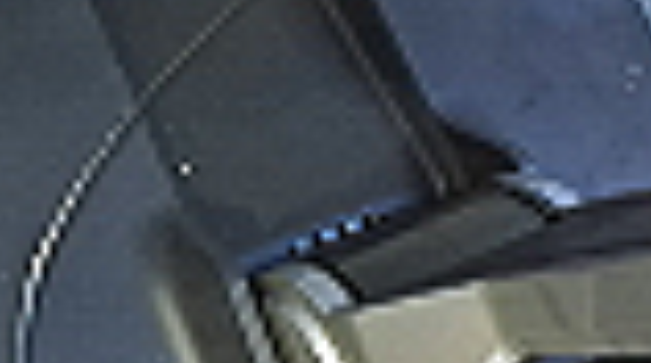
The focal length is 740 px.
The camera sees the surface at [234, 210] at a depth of 46.7 centimetres.
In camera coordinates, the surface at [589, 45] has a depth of 59.8 centimetres.
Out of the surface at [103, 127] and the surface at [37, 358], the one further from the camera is the surface at [103, 127].
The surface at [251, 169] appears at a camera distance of 48.6 centimetres.
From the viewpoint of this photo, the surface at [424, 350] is 30.2 centimetres away.
